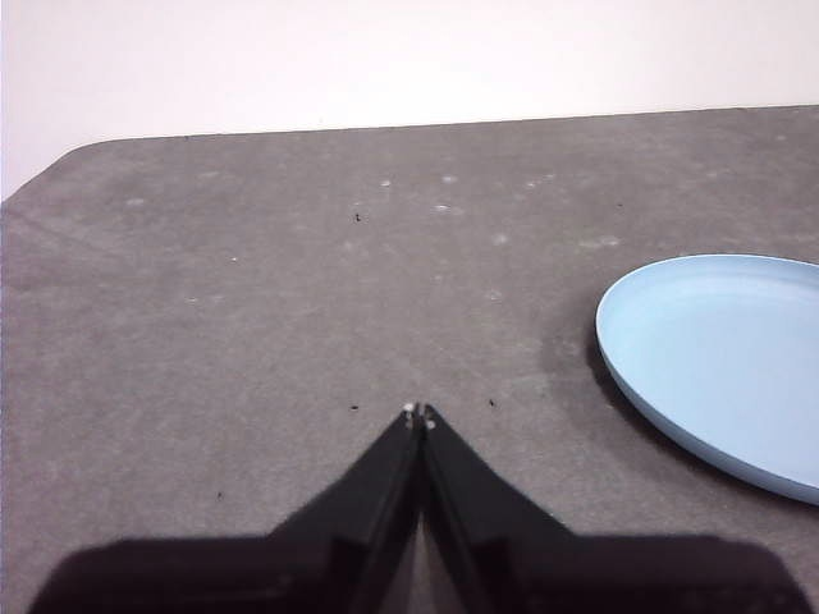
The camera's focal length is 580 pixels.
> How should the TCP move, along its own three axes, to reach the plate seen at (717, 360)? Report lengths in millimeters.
Right 168 millimeters; down 71 millimeters; forward 183 millimeters.
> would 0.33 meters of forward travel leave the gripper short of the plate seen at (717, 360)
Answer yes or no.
No.
